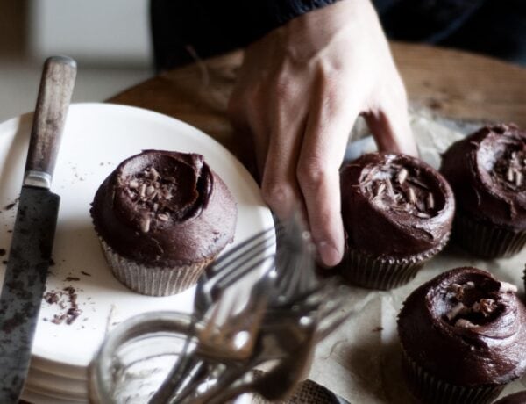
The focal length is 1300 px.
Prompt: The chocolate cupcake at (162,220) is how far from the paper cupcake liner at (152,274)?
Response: 0.029 metres

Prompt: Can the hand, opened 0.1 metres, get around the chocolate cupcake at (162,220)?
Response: yes

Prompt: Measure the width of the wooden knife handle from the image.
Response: 0.017 metres

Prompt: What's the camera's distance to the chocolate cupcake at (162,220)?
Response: 0.652 metres

